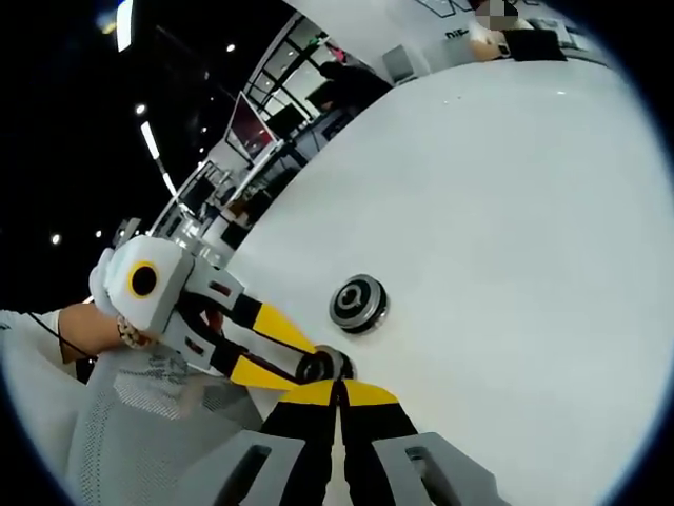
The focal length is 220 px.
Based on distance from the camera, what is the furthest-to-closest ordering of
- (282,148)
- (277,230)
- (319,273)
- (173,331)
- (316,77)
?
1. (316,77)
2. (282,148)
3. (277,230)
4. (319,273)
5. (173,331)

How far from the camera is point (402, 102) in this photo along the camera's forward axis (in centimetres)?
50.8

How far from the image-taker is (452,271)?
138 millimetres

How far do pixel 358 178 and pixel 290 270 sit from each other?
0.174 meters

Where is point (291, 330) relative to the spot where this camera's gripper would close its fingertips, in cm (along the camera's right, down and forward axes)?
(-3.8, -1.8, 2.3)

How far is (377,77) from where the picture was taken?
1.405 m

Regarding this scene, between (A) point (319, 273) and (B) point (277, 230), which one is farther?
(B) point (277, 230)

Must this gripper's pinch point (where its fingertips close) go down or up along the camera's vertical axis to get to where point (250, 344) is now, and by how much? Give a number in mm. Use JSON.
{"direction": "down", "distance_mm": 30}

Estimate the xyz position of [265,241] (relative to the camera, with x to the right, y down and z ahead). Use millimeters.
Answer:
(-146, -51, 424)

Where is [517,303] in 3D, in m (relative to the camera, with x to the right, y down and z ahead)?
(0.101, 0.020, 0.096)

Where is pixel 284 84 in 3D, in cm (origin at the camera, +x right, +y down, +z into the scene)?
(-97.8, -327.6, 290.1)

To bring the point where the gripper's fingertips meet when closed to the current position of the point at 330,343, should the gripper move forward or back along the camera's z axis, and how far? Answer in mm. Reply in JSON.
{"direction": "forward", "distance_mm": 44}

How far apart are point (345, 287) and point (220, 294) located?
9.7 centimetres

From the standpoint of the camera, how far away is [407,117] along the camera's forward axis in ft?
1.281

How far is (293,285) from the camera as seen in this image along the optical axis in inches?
10.10

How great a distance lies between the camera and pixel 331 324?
0.593 ft

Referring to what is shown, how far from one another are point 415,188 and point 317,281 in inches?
5.72

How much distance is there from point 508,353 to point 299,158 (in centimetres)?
88.2

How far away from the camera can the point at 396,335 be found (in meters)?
0.138

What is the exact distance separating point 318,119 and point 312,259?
215.6 centimetres

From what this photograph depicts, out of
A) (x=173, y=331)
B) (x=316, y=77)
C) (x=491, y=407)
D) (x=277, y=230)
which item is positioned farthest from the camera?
(x=316, y=77)

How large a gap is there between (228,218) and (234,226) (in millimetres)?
179

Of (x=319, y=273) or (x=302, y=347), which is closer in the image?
(x=302, y=347)

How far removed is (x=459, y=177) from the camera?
0.184 meters

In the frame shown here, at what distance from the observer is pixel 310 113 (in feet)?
10.373

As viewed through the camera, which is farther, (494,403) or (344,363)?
(344,363)

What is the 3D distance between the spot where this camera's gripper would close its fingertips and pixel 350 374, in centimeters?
1.4
